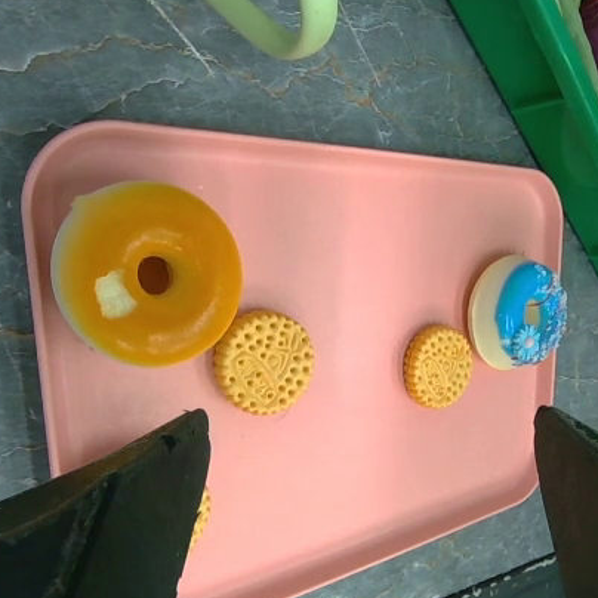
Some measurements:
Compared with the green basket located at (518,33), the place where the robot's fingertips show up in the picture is lower.
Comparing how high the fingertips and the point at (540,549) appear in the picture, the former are higher.
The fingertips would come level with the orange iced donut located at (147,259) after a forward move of 3 in.
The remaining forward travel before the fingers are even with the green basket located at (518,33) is 9 in.
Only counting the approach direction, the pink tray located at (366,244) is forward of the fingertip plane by 6 in.
